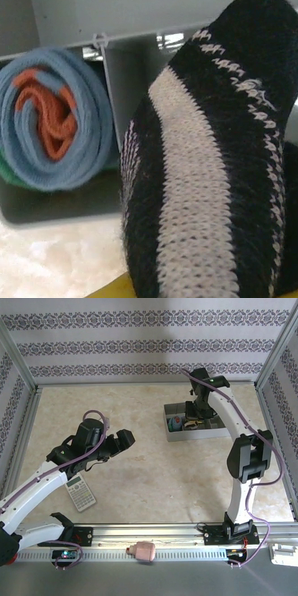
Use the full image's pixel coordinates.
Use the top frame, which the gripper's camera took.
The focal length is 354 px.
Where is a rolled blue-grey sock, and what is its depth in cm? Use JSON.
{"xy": [47, 130], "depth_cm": 13.7}
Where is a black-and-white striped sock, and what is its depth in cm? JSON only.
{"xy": [211, 207], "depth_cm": 7.0}
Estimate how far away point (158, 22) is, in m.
0.22
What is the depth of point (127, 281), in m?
0.08
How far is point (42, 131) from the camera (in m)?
0.14
